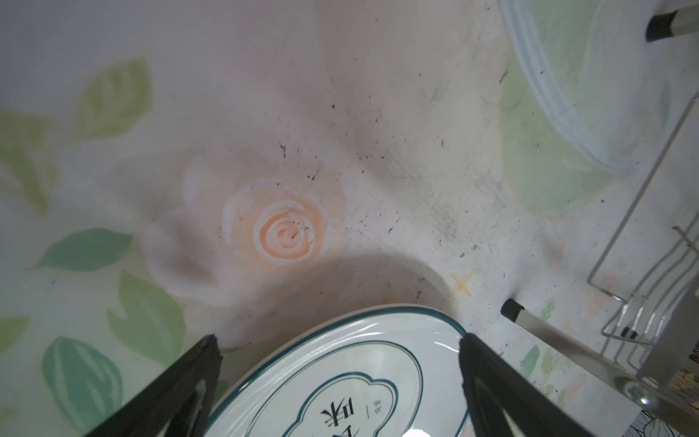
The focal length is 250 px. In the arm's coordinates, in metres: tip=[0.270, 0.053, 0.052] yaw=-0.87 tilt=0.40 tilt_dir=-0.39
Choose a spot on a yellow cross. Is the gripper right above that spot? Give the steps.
Yellow cross: at (462, 284)
Spot straight below the gripper: (310, 287)
Offset right in the picture ~ 0.116 m
Offset up in the picture ~ -0.025 m
Picture right, in the arm's axes = (cos(yaw), sin(yaw)) = (cos(-0.87), sin(-0.87)) = (0.645, -0.764)
Picture up, in the arm's axes = (-sin(yaw), cos(yaw)) = (0.764, 0.645)
Move = offset right * picture right + offset up * picture up = 0.116 * (0.645, -0.764) + (-0.025) * (0.764, 0.645) = (0.056, -0.105) m
New position = tip + move = (0.270, 0.053) + (0.056, -0.105) = (0.326, -0.052) m
Distance to move = sqrt(0.056**2 + (-0.105)**2) = 0.119 m
Lined up (within 0.02 m)? 0.119 >= 0.02, so no
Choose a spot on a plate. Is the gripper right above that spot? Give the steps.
Plate: at (365, 377)
Spot straight below the gripper: (310, 287)
Offset right in the picture ~ 0.034 m
Offset up in the picture ~ -0.068 m
Picture right, in the arm's axes = (cos(yaw), sin(yaw)) = (cos(-0.87), sin(-0.87)) = (0.645, -0.764)
Picture up, in the arm's axes = (-sin(yaw), cos(yaw)) = (0.764, 0.645)
Move = offset right * picture right + offset up * picture up = 0.034 * (0.645, -0.764) + (-0.068) * (0.764, 0.645) = (-0.030, -0.070) m
New position = tip + move = (0.270, 0.053) + (-0.030, -0.070) = (0.240, -0.017) m
Distance to move = sqrt((-0.030)**2 + (-0.070)**2) = 0.076 m
Lined up (within 0.02 m)? 0.076 >= 0.02, so no
